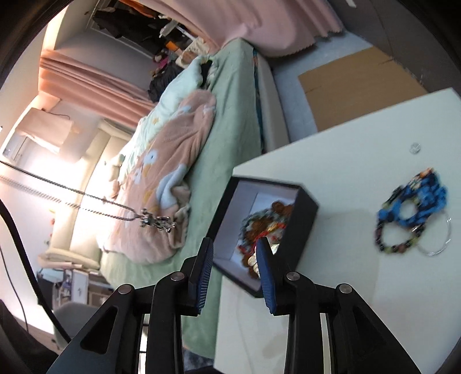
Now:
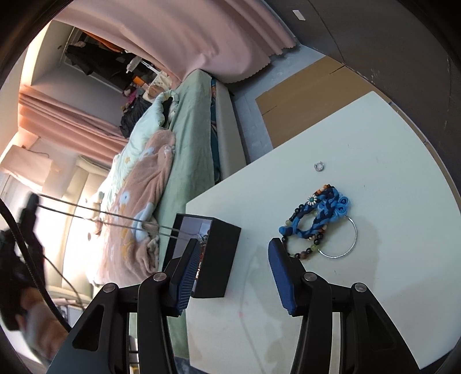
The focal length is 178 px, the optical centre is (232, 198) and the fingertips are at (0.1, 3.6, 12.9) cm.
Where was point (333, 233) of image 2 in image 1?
[430, 225]
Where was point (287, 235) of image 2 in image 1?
[386, 221]
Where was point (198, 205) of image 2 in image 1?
[255, 169]
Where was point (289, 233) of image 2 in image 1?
[390, 219]
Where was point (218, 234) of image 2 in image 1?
[302, 208]
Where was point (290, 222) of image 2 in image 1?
[388, 206]
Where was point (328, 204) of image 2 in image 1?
[432, 192]
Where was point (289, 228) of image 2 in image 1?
[390, 212]
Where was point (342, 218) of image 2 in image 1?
[441, 210]
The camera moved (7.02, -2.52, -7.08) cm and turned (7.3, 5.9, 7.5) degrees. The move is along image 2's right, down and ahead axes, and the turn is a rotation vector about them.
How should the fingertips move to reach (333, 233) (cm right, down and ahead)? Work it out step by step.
In image 1: (430, 225)
Lens distortion: too large to triangulate
Depth by eye ≈ 17.1 cm
Right of the camera ≈ 11.1 cm
Down from the camera ≈ 3.9 cm
Offset = (right, down, depth) - fingertips = (11.1, 3.9, 17.1) - (0.1, 3.6, 12.9) = (11.0, 0.3, 4.2) cm
Between the fingers? no
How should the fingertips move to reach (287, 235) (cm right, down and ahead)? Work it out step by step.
In image 1: (386, 221)
Lens distortion: too large to triangulate
Depth by eye ≈ 20.4 cm
Right of the camera ≈ 6.6 cm
Down from the camera ≈ 4.5 cm
Offset = (right, down, depth) - fingertips = (6.6, 4.5, 20.4) - (0.1, 3.6, 12.9) = (6.5, 0.9, 7.5) cm
Between the fingers? no
